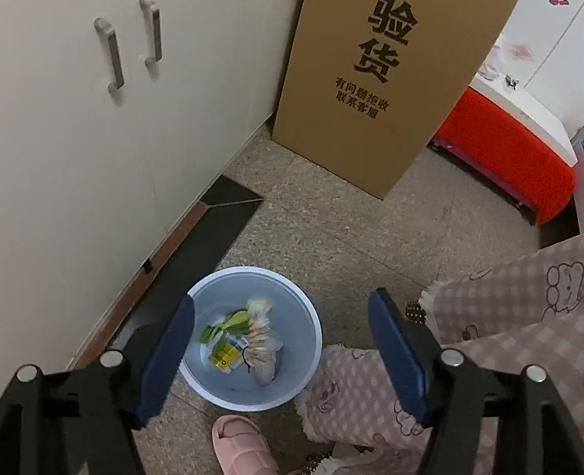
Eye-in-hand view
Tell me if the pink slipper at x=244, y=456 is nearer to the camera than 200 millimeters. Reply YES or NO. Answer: NO
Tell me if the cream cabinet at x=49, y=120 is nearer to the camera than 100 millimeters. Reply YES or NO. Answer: NO
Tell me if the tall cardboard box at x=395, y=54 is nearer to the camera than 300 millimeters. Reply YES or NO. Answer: NO
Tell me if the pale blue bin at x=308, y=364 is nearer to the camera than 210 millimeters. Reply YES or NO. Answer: NO
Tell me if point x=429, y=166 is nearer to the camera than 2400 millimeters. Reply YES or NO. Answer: YES
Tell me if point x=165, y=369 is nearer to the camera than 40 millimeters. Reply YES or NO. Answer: NO
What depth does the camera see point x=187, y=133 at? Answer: 566 millimeters
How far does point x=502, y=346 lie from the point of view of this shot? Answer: 214 millimeters
